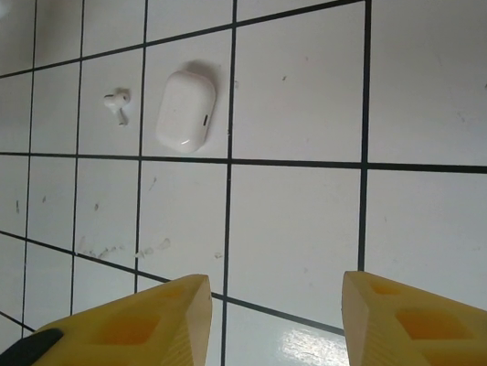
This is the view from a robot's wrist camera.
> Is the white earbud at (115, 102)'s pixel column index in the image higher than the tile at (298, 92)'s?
no
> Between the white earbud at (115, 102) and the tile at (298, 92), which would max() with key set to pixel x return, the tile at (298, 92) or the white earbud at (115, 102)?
the tile
